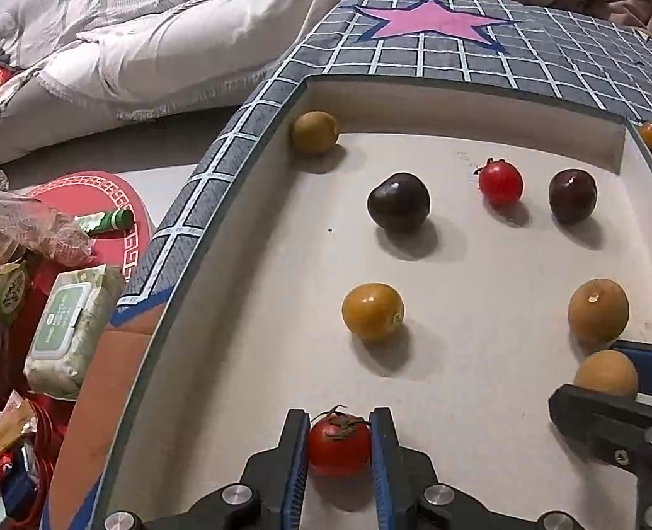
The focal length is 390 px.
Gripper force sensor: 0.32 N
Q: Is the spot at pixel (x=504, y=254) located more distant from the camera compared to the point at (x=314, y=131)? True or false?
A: false
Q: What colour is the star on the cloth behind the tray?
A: The star is pink with a dark blue edge.
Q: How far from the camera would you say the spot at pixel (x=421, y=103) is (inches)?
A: 8.7 inches
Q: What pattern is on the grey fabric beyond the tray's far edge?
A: It has a grid of white lines forming checks.
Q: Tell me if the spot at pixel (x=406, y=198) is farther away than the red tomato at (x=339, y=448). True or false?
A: true
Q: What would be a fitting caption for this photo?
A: A robot gripper sorts small round fruits in a shallow tray.
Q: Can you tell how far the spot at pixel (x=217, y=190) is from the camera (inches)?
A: 8.2 inches
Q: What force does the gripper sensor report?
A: 0.32 N
